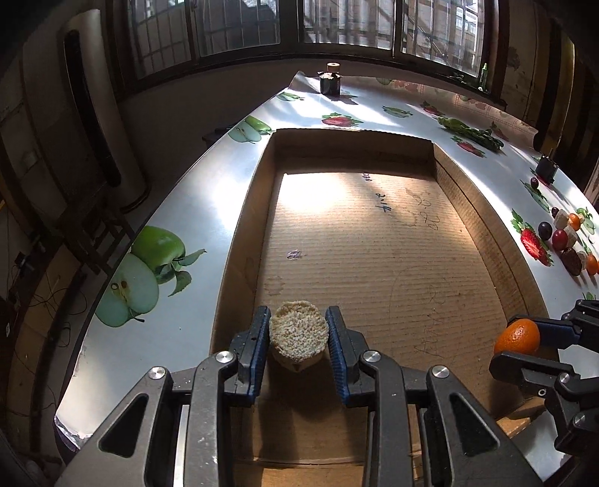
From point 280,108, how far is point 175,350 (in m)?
0.441

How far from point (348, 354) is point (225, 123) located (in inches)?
60.90

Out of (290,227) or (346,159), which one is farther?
(346,159)

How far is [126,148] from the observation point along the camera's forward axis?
4.057 ft

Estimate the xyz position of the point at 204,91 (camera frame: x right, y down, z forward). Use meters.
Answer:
(-0.586, -1.005, 1.091)

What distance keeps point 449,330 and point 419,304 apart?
0.095ft

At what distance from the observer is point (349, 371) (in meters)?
0.072

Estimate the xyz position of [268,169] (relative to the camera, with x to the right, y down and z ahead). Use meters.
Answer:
(-0.030, -0.082, 0.216)

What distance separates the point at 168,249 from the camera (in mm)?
161

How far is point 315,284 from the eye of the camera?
149 millimetres

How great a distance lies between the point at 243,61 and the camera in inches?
37.51

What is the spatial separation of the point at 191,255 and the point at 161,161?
1827 mm

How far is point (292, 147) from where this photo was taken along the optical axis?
256 mm

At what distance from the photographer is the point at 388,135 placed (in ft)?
0.768

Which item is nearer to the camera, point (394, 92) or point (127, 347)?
point (127, 347)

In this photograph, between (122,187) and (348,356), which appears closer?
(348,356)

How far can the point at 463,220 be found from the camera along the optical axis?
18.2 cm

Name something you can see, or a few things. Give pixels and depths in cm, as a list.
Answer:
- box (239, 224): 14.3 cm
